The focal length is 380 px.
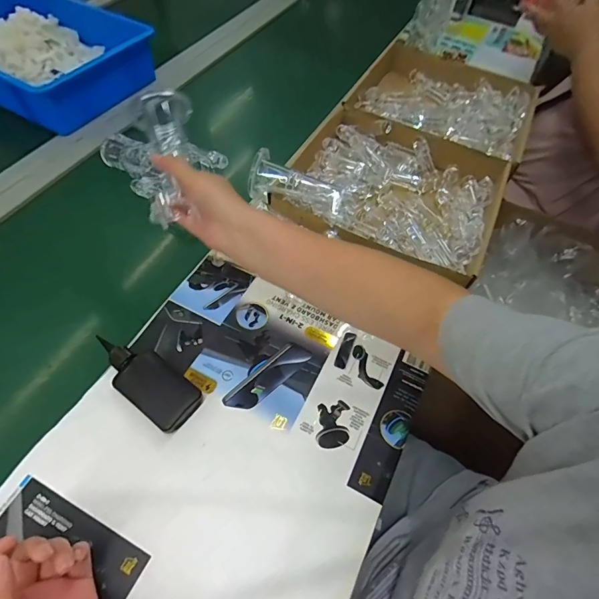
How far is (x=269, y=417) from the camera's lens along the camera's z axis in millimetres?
425

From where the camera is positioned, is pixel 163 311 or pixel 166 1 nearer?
pixel 163 311

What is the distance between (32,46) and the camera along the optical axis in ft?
2.46

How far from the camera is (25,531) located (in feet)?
1.15

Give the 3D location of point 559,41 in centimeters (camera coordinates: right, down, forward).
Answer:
(51.7, -51.4, 75.8)

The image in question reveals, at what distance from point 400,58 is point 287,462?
0.84m

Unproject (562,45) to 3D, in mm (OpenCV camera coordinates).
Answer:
(509, -491, 737)

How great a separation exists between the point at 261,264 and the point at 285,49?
1.07 meters

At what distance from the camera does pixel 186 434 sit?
407mm

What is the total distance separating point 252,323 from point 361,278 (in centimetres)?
17.4

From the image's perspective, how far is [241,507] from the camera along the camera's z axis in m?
0.38

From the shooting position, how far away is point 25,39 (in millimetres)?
751

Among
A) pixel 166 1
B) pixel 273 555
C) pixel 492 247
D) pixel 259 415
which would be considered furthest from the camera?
pixel 166 1

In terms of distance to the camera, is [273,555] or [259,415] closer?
[273,555]

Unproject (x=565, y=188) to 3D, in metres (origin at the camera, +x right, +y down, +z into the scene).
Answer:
(0.571, -0.238, 0.818)

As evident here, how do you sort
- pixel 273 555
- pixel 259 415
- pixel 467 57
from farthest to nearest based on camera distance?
pixel 467 57 → pixel 259 415 → pixel 273 555

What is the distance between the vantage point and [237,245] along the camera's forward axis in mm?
371

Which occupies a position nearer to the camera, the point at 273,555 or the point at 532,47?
the point at 273,555

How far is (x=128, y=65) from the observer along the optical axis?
706 millimetres

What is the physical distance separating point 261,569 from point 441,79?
92.1 centimetres

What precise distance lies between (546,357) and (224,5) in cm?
159.0

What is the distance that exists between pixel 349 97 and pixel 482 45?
0.60 meters

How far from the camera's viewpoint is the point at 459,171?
0.67 metres
